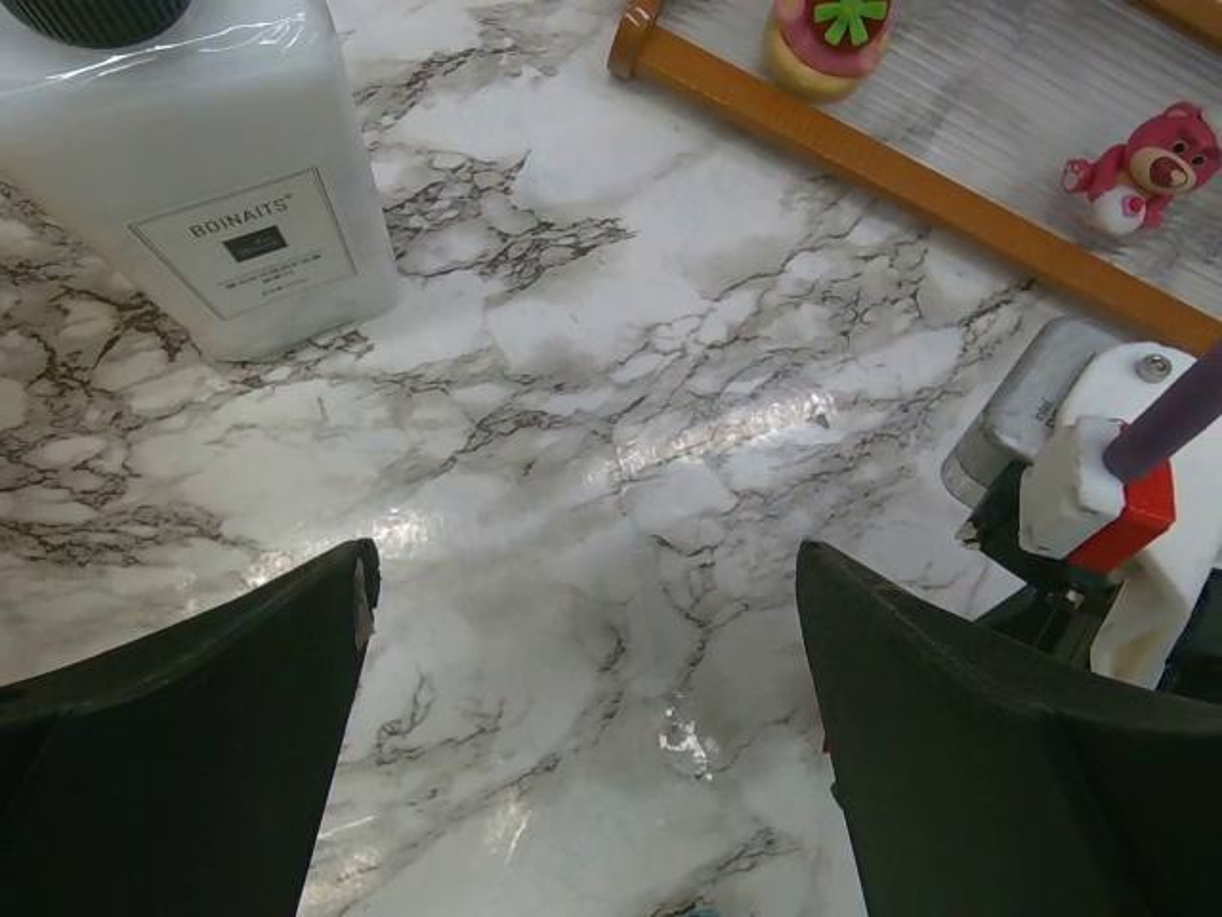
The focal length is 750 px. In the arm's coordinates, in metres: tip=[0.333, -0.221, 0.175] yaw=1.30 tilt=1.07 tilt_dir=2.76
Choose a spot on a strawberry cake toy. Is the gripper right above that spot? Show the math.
Strawberry cake toy: pixel (825, 46)
Where the gripper would land: (524, 584)
Offset right in the picture ≈ 0.115 m
Offset up in the picture ≈ 0.216 m
Picture right, in the arm's axes = (cos(yaw), sin(yaw)) = (cos(1.30), sin(1.30)) = (0.267, 0.964)
Picture up, in the arm's axes = (-sin(yaw), cos(yaw)) = (-0.964, 0.267)
Move = offset right × picture right + offset up × picture up = 0.115 × (0.267, 0.964) + 0.216 × (-0.964, 0.267) = (-0.178, 0.169) m
New position = tip + move = (0.333, -0.221) + (-0.178, 0.169) = (0.155, -0.052) m
Distance to move = √((-0.178)² + 0.169²) = 0.245 m
Lined up (within 0.02 m)? 0.245 ≥ 0.02, so no
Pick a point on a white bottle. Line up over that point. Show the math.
White bottle: pixel (184, 132)
Where the gripper would land: (524, 584)
Offset right in the picture ≈ -0.085 m
Offset up in the picture ≈ 0.090 m
Picture right, in the arm's axes = (cos(yaw), sin(yaw)) = (cos(1.30), sin(1.30)) = (0.267, 0.964)
Picture up, in the arm's axes = (-sin(yaw), cos(yaw)) = (-0.964, 0.267)
Move = offset right × picture right + offset up × picture up = -0.085 × (0.267, 0.964) + 0.090 × (-0.964, 0.267) = (-0.109, -0.058) m
New position = tip + move = (0.333, -0.221) + (-0.109, -0.058) = (0.224, -0.279) m
Distance to move = √((-0.109)² + (-0.058)²) = 0.123 m
Lined up to begin with (within 0.02 m)? 0.123 ≥ 0.02, so no
